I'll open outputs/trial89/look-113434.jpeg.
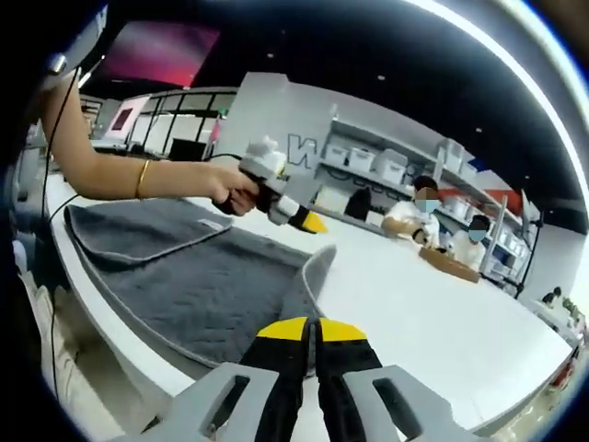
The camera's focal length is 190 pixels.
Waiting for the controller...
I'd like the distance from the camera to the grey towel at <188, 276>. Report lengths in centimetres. 18.8
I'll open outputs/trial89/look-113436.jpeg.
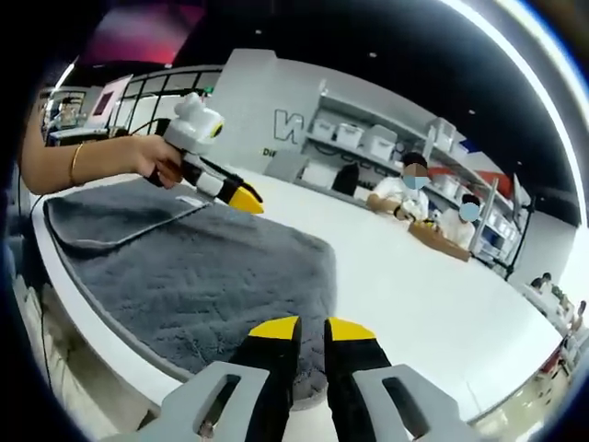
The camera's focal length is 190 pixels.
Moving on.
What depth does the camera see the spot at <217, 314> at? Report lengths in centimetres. 13.1
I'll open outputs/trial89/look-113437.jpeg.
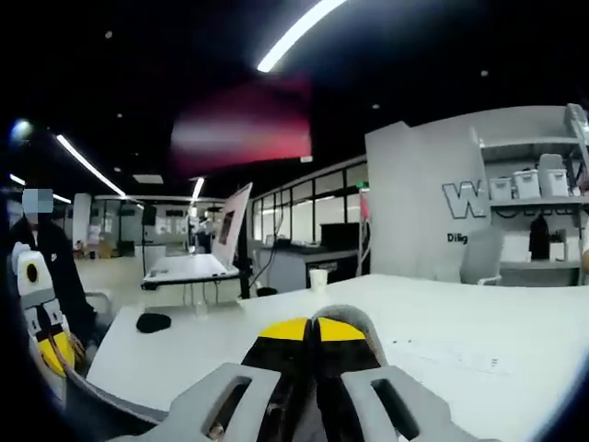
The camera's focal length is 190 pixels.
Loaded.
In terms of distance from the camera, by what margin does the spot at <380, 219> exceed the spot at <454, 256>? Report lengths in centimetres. 67.2
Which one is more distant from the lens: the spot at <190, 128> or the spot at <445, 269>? spot at <445, 269>
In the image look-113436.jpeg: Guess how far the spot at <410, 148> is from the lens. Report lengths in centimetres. 256.3
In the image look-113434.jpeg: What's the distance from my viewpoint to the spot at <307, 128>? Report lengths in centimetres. 275.1
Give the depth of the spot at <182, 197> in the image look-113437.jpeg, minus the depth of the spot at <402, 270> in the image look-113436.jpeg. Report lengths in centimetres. 428.0
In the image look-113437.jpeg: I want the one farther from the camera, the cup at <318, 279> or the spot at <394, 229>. spot at <394, 229>
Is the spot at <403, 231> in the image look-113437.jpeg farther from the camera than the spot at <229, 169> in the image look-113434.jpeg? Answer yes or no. Yes
